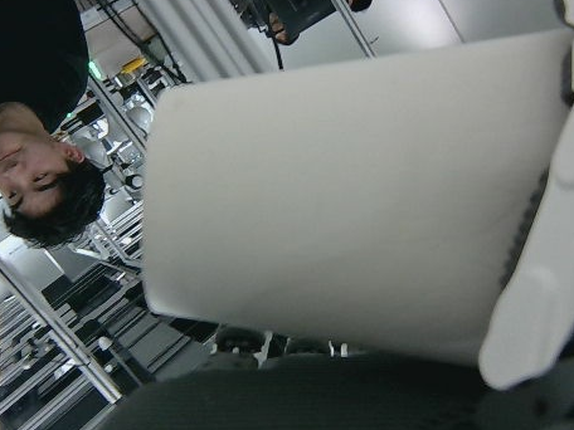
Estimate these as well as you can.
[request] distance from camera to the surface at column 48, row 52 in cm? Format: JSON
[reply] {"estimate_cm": 124.0}
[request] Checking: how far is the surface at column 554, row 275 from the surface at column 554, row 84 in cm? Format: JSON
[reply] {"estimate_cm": 3.7}
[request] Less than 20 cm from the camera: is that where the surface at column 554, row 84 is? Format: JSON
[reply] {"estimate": true}
